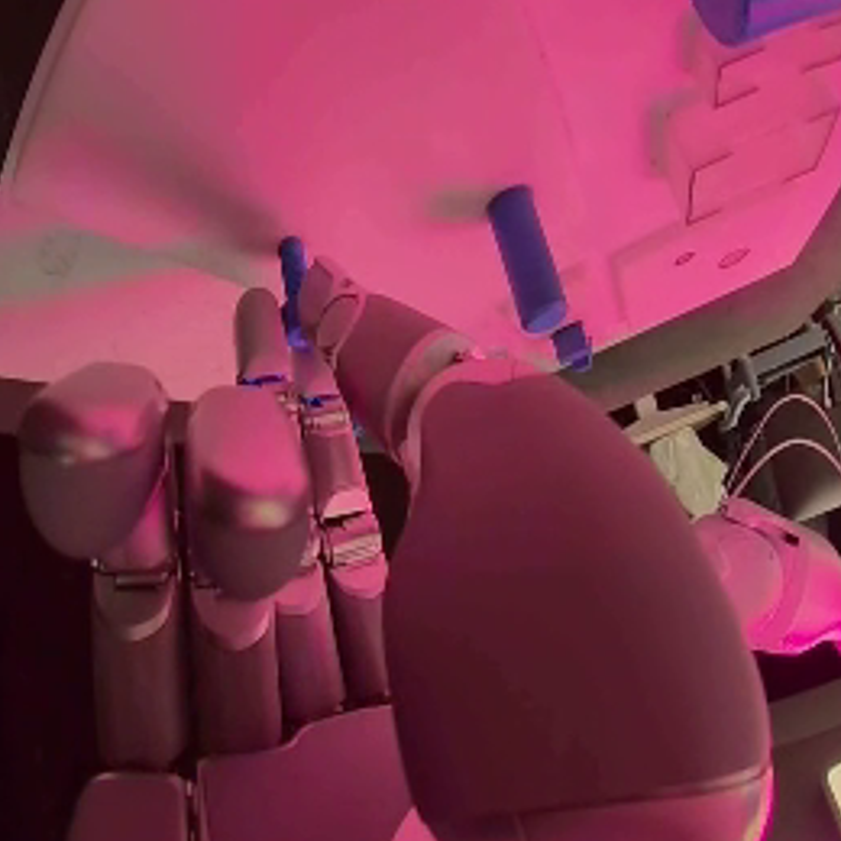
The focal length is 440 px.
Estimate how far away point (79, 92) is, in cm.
6.6
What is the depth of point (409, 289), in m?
0.193
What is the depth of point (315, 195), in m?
0.126
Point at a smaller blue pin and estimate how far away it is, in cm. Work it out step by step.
Location: (512, 215)
Edges: (506, 188), (549, 331)
Span in pixels = √((549 - 506)² + (331 - 188)²) = 149 px
Actual span ≈ 4.3 cm
Depth = focal length · actual span / span in pixels = 440 · 4.3 / 149 = 12.7 cm
